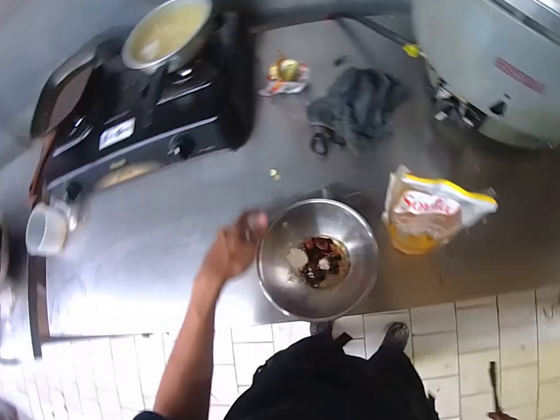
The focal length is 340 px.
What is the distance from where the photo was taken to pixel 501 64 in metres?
0.318

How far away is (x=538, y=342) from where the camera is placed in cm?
102.3

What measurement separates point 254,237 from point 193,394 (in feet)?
0.805

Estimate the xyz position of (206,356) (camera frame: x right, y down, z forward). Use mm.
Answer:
(-108, 190, 417)

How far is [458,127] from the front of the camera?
59.7cm

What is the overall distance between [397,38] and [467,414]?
54.32 inches

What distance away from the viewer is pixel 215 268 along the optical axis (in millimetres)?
444

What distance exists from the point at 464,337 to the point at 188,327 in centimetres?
119.3

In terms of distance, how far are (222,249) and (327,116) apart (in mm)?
331

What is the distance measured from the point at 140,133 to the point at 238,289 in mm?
914

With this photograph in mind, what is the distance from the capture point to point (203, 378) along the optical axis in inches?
16.21

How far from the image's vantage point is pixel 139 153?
676mm

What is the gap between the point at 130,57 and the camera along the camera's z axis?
58.9cm

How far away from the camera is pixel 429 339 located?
1.176 metres

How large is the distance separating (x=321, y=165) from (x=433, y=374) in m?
1.056

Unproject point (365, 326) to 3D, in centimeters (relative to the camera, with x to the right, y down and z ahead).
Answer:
(33.8, 46.9, 126.2)

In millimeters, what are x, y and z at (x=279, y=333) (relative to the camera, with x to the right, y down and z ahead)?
(-15, 520, 1357)

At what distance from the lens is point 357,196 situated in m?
0.597
